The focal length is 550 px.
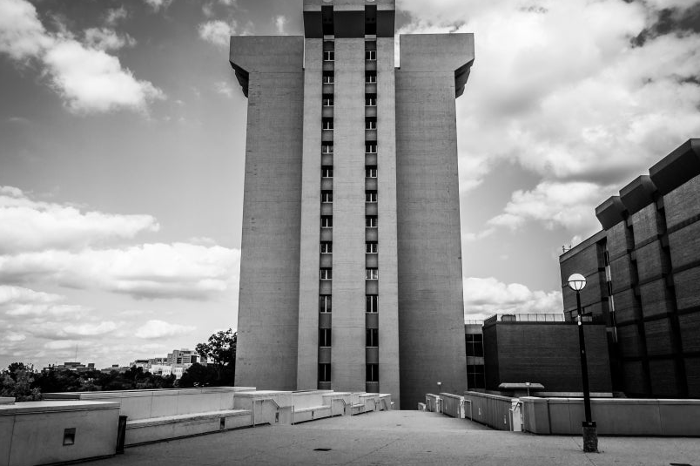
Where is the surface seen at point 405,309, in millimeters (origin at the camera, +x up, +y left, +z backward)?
(-7983, -5766, -57801)

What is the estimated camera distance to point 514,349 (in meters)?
58.5

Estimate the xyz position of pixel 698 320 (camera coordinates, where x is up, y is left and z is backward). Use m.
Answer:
(-7.74, -30.73, -48.85)

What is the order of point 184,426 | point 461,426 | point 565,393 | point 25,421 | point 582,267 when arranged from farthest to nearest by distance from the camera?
1. point 582,267
2. point 565,393
3. point 461,426
4. point 184,426
5. point 25,421

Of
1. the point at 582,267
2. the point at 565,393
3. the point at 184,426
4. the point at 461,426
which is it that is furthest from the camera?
the point at 582,267

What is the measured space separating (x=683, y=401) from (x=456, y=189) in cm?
4499

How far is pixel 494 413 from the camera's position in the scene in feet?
70.6

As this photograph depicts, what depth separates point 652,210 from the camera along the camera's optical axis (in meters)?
57.2

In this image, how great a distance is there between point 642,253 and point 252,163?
43582 mm

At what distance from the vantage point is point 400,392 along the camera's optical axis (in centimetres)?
5508

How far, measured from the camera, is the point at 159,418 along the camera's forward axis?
1556 cm

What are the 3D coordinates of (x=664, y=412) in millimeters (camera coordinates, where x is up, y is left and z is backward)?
(-5478, -9620, -16996)

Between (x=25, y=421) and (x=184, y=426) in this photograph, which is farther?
(x=184, y=426)

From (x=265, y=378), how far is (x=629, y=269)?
42.1 m

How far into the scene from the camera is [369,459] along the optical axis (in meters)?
12.2

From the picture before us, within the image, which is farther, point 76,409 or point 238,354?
point 238,354

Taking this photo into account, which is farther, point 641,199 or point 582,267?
point 582,267

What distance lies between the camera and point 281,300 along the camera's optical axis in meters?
58.1

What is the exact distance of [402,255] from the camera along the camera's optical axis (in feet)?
195

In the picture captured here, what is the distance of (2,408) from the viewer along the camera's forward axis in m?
10.4

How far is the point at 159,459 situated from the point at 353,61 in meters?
53.2

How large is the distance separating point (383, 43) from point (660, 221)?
113 ft

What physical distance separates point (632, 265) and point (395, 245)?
28472 mm
